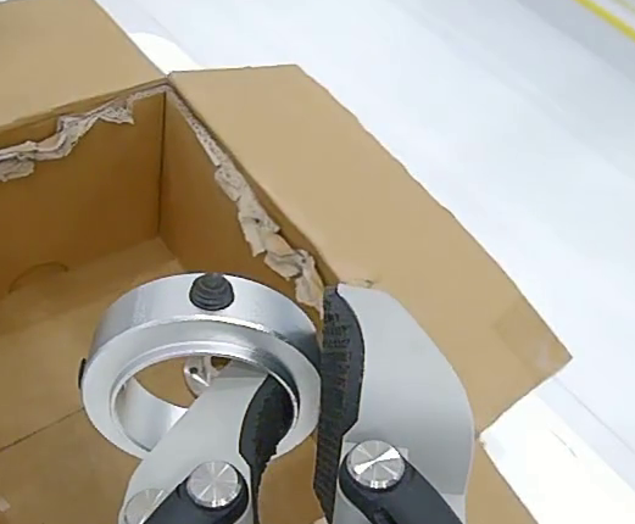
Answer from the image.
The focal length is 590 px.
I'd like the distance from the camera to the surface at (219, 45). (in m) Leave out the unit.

1.83

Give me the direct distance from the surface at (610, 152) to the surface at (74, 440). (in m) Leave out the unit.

1.97

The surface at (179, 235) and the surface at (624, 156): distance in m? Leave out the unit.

1.88

